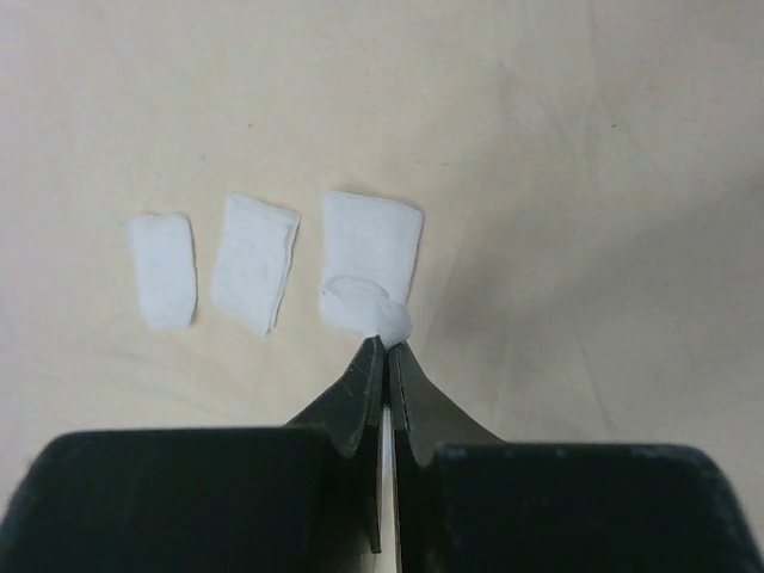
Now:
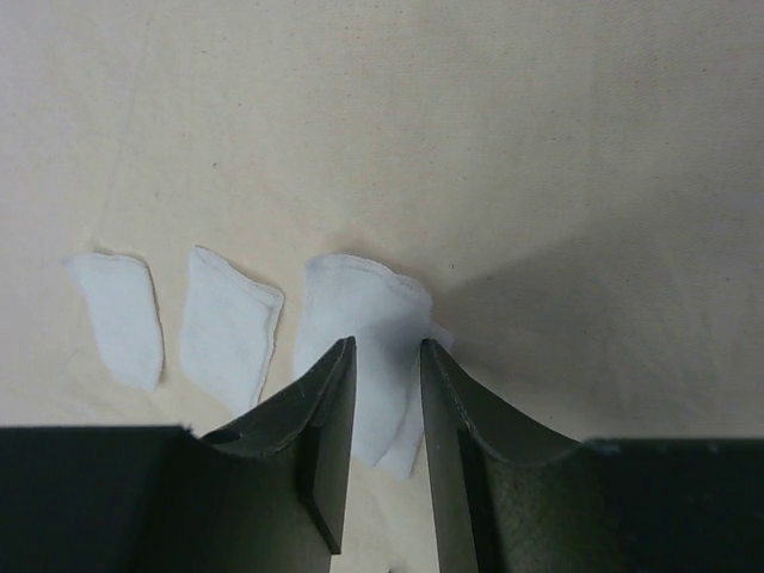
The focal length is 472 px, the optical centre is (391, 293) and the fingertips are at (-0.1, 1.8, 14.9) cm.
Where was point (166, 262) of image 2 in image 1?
[205, 211]
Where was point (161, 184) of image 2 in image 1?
[206, 148]
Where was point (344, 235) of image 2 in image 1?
[347, 169]
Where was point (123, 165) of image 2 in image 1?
[176, 140]
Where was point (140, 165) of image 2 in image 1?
[190, 137]
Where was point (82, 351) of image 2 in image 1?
[123, 312]
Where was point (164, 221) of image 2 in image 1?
[206, 178]
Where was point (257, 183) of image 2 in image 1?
[281, 134]
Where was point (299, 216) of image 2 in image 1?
[312, 153]
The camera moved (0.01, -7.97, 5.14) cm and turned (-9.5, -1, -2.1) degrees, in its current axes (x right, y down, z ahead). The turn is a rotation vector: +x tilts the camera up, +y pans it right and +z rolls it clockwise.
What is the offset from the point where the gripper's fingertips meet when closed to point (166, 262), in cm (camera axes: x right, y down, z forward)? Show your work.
In image 1: (205, 211)
Lens distortion: small
Corrected for the turn = (205, 211) rotated by (9.5, 1, 2.1) degrees = (211, 121)
Parallax in y = 121 − 262 = -141 px
Pixels from centre = 121 − 293 = -172 px
Depth = (focal length × move down − pixels from centre × move ahead) ÷ parallax = (472 × (-7.97) − (-172) × 5.14) ÷ (-141) = (-3761.84 − (-884.08)) ÷ (-141) = -2877.76 ÷ (-141) = 20.4 cm
Right of the camera = (x − centre x) × depth ÷ focal length = (166 − 391) × 20.4 ÷ 472 = -9.7 cm
Down from the camera = (y − centre y) × depth ÷ focal length = (262 − 293) × 20.4 ÷ 472 = -1.3 cm
Offset = (right, down, depth) − fingertips = (-9.7, -1.3, 20.4) − (-0.1, 1.8, 14.9) = (-9.6, -3.1, 5.5) cm
Between the fingers? no
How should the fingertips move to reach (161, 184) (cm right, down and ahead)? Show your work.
In image 1: (206, 148)
Lens distortion: small
Corrected for the turn = (206, 148) rotated by (9.5, 1, 2.1) degrees = (210, 51)
Parallax in y = 51 − 184 = -133 px
Pixels from centre = 51 − 293 = -242 px
Depth = (focal length × move down − pixels from centre × move ahead) ÷ parallax = (472 × (-7.97) − (-242) × 5.14) ÷ (-133) = (-3761.84 − (-1243.88)) ÷ (-133) = -2517.96 ÷ (-133) = 18.9 cm
Right of the camera = (x − centre x) × depth ÷ focal length = (161 − 391) × 18.9 ÷ 472 = -9.2 cm
Down from the camera = (y − centre y) × depth ÷ focal length = (184 − 293) × 18.9 ÷ 472 = -4.4 cm
Offset = (right, down, depth) − fingertips = (-9.2, -4.4, 18.9) − (-0.1, 1.8, 14.9) = (-9.1, -6.2, 4.0) cm
Between the fingers? no
